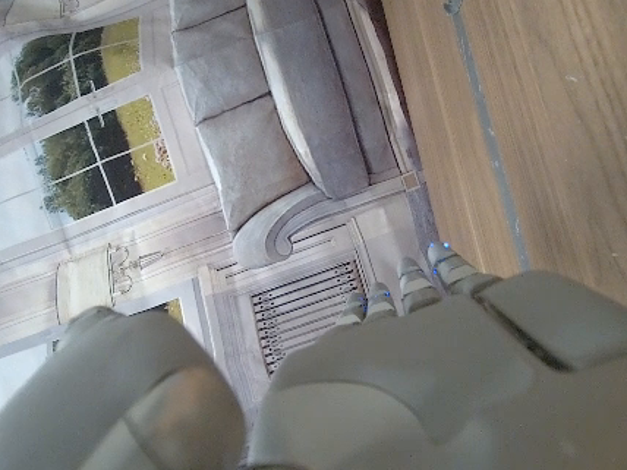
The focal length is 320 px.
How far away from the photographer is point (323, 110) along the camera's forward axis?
560 mm

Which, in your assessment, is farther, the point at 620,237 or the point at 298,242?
the point at 298,242

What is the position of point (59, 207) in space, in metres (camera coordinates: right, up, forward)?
(-0.472, 0.047, 0.632)

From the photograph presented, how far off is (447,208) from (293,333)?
0.297 metres

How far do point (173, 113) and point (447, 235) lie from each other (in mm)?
506

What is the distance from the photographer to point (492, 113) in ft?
0.819

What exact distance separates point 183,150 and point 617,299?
0.612 meters

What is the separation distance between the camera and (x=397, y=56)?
53.3cm

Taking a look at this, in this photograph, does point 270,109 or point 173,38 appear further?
point 173,38

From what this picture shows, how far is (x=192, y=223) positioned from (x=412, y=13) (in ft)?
1.496

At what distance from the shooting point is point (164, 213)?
1.991ft

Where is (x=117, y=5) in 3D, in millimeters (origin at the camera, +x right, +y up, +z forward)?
(-396, 430, 689)

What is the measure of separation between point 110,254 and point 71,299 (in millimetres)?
100

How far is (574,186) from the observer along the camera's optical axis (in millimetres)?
172

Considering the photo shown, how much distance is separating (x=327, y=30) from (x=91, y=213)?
0.528 metres

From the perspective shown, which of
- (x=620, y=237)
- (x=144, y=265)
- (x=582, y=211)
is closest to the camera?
(x=620, y=237)

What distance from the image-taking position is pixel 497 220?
28.3 cm

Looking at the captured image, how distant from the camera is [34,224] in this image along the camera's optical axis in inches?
24.97

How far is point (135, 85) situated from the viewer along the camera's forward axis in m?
0.606

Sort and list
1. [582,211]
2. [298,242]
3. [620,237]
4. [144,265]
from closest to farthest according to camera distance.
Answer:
1. [620,237]
2. [582,211]
3. [298,242]
4. [144,265]

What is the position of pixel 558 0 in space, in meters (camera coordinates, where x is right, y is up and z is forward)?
(0.122, 0.107, 0.156)

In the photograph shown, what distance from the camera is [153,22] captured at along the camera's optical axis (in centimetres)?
65.5

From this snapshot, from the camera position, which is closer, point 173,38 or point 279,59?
point 279,59
